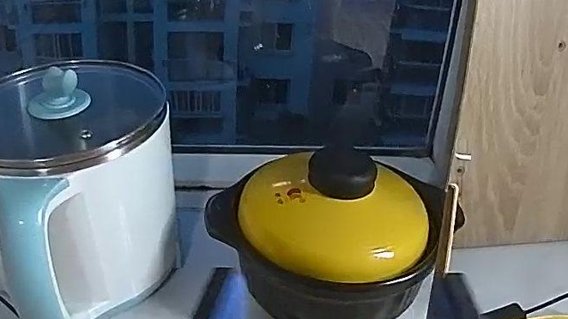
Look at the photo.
closest to lens, the white kettle located at x=63, y=148 or the yellow lid located at x=329, y=214: the white kettle
the yellow lid located at x=329, y=214 max extent: 142 millimetres
distance the white kettle located at x=63, y=148 to the yellow lid located at x=329, y=214: 184 millimetres
